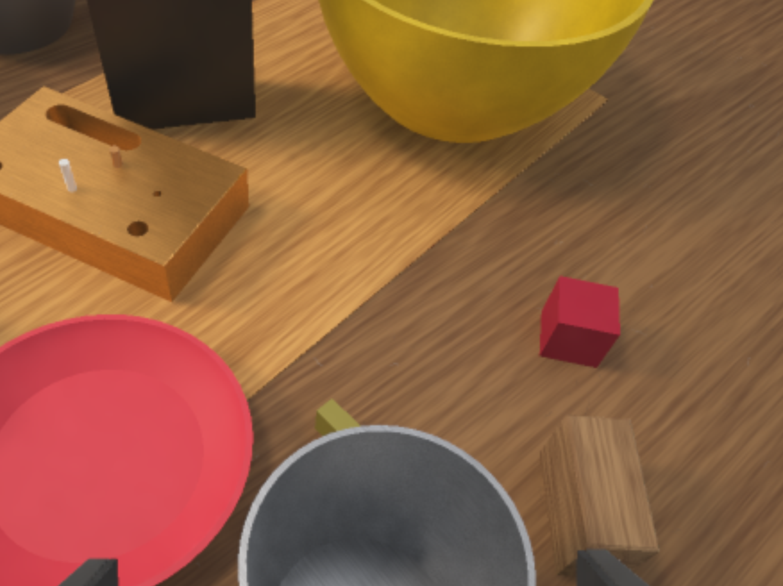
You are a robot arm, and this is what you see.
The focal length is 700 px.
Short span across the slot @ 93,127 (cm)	1.5 centimeters
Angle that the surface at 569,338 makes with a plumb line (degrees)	0 deg
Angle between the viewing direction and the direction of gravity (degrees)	39 deg
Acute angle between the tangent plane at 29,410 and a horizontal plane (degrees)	2 deg
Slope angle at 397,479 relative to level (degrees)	87 deg
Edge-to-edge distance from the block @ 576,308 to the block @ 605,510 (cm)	5.1 centimeters
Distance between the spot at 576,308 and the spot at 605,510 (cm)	10.8 centimeters
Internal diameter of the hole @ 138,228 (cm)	1.0 centimeters
